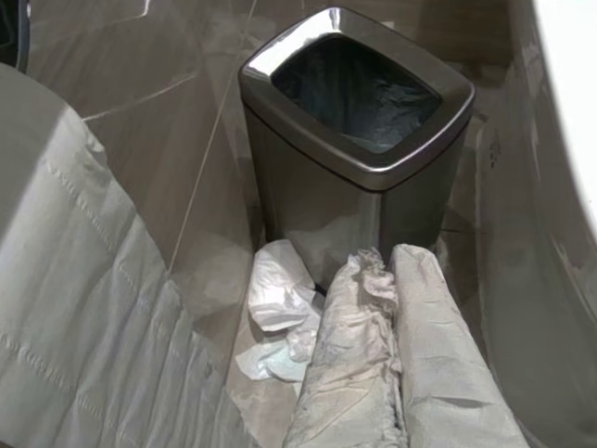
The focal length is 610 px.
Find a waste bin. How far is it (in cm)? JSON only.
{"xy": [356, 102], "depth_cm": 72.9}
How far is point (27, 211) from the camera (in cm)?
17.5
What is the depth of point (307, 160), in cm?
62.8
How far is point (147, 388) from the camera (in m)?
0.27
